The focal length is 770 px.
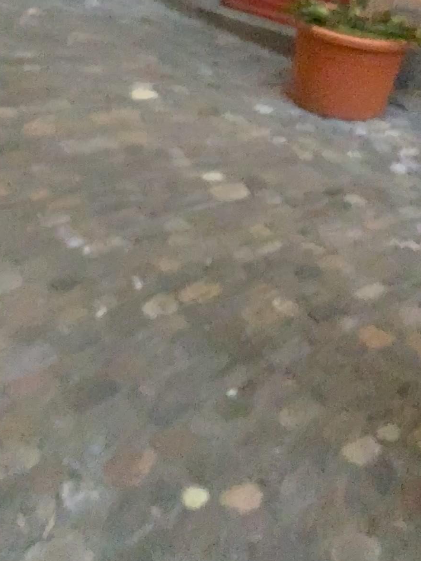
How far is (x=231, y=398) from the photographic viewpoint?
5.65 ft

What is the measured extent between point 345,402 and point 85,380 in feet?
1.96

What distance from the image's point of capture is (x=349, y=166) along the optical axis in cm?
295

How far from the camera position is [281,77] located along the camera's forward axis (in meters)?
3.69

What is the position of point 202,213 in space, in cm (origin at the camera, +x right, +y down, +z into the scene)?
(-2, -21, 243)

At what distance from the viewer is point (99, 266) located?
6.81 feet

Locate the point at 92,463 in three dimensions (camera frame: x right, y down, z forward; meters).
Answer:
(-0.23, 0.36, 1.50)

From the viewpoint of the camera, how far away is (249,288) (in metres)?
2.11

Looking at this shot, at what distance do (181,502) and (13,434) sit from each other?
1.19ft

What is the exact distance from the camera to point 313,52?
3259 millimetres

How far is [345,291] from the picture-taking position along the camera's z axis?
2174 millimetres

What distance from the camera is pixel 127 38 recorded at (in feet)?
12.8

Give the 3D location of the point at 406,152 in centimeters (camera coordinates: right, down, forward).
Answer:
(81, -53, 318)

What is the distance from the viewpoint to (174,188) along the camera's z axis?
2555 millimetres

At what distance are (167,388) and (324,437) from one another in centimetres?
36
